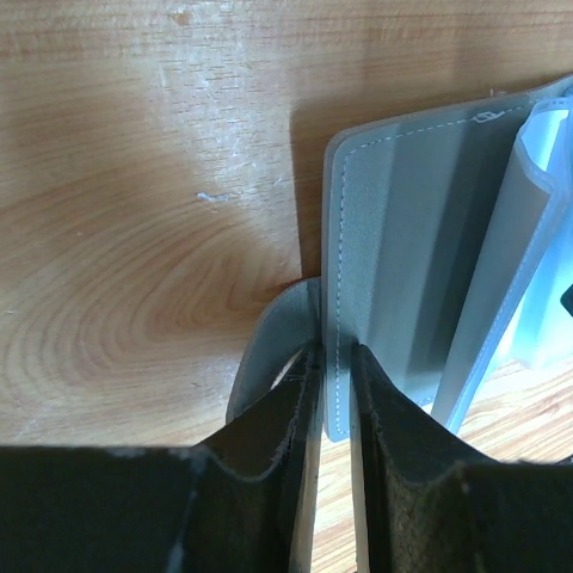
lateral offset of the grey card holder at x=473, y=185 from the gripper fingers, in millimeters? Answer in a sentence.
Seen from the wrist camera, the grey card holder at x=473, y=185 is offset from the fingertips by 36 millimeters right.

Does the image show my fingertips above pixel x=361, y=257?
No.

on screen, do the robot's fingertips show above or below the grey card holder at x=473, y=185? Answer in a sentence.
The robot's fingertips appear below the grey card holder at x=473, y=185 in the shot.

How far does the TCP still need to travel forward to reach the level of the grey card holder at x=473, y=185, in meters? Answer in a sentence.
The forward offset of the grey card holder at x=473, y=185 from the gripper's fingertips along the approach axis is 0.026 meters.

